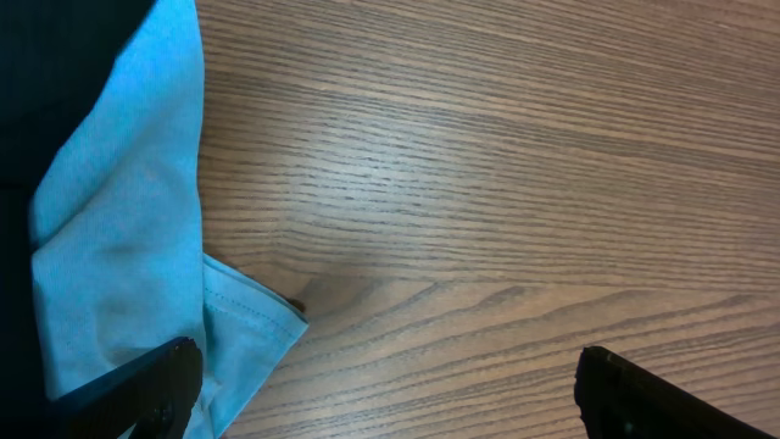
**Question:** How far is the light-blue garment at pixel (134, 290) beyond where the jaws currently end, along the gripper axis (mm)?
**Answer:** The light-blue garment at pixel (134, 290) is 61 millimeters ahead.

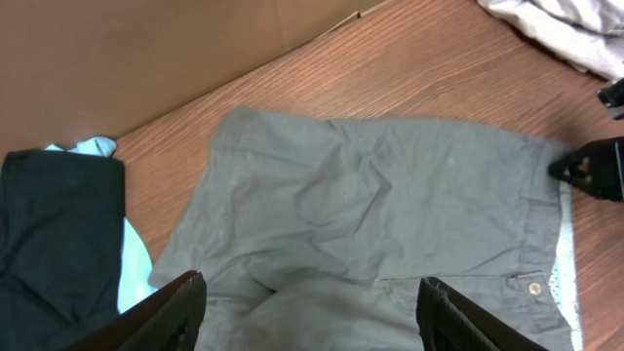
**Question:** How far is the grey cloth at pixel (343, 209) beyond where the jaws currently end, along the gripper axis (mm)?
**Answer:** The grey cloth at pixel (343, 209) is 300 millimeters ahead.

